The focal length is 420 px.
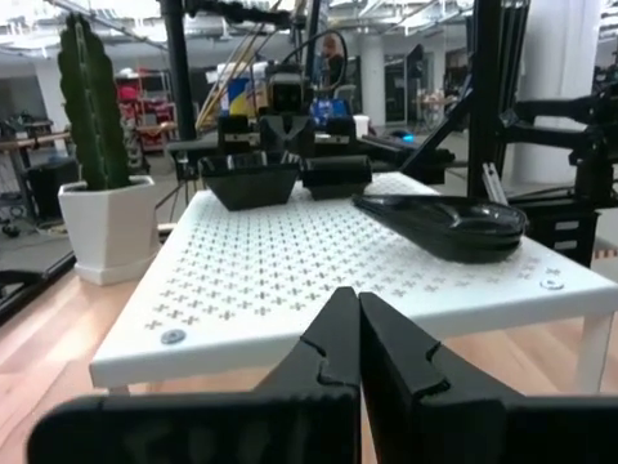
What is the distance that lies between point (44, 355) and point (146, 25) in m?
3.895

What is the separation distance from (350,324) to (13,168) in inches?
173.92

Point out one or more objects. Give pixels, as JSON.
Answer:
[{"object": "teardrop dish", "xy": [443, 224]}]

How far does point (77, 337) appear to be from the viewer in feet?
1.586

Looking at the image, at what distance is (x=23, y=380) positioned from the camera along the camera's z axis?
0.416m

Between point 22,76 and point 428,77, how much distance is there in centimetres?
371.1

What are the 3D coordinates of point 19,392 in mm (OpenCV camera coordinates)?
(-273, 152, 399)

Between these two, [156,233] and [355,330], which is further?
[156,233]

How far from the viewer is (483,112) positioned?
27.89 inches

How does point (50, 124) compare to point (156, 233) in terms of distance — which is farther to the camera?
point (50, 124)

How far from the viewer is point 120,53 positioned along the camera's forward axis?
12.168 feet

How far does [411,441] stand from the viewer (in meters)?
0.063

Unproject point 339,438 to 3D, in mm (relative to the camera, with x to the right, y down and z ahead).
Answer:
(3, 18, 36)

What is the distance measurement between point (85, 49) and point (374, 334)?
601mm

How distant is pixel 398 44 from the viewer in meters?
3.615

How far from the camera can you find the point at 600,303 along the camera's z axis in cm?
18.0

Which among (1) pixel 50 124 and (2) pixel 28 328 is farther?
(1) pixel 50 124

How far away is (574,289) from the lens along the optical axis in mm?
181
